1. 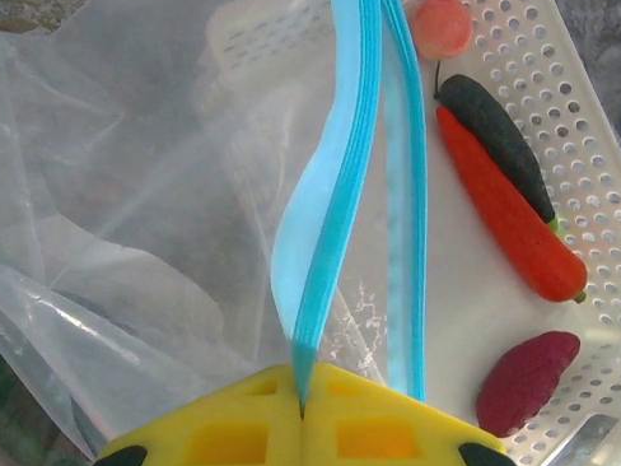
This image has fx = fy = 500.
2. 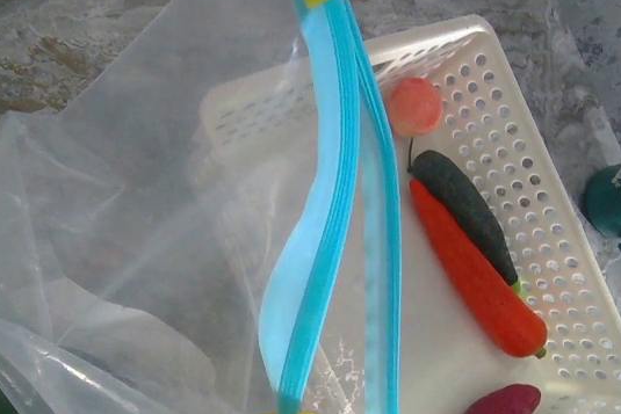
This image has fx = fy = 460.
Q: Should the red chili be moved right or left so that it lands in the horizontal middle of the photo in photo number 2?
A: left
